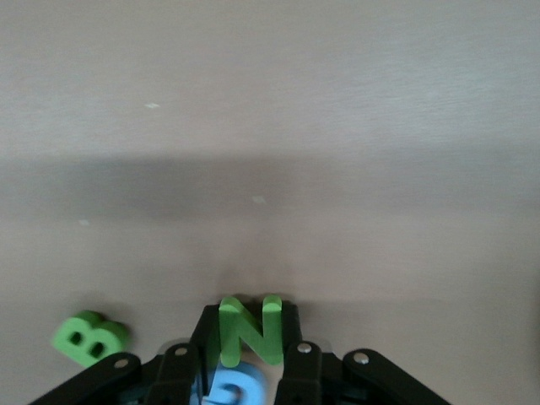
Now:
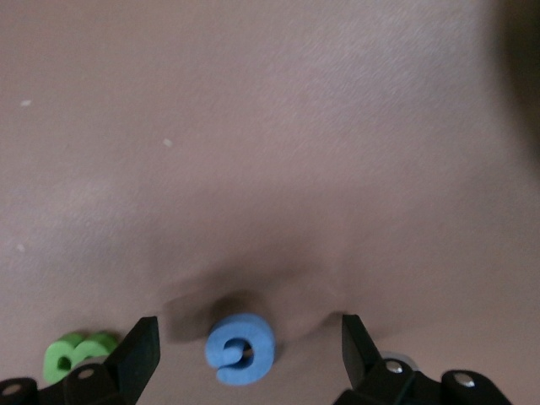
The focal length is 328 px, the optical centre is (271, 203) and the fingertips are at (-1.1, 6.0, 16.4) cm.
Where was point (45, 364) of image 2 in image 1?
[59, 335]
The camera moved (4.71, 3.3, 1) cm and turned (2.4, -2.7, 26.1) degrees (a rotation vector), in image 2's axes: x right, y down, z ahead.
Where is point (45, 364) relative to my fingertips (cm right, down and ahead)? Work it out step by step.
Match in image 1: (59, 335)
Lens distortion: small
Corrected for the turn = (59, 335) rotated by (-2.4, 2.7, -26.1) degrees = (157, 424)
Disparity in x = 157 − 45 = 112 px
Pixels from centre = 157 − 271 = -114 px
Depth = (focal length × move right − pixels from centre × move ahead) ÷ disparity = (328 × 4.71 − (-114) × 1) ÷ 112 = (1544.88 − (-114)) ÷ 112 = 1658.88 ÷ 112 = 14.8 cm
Right of the camera ≈ -10.4 cm
Down from the camera ≈ 7.3 cm
Offset = (right, down, depth) − fingertips = (-10.4, 7.3, 14.8) − (-1.1, 6.0, 16.4) = (-9.3, 1.3, -1.6) cm
Between the fingers? no
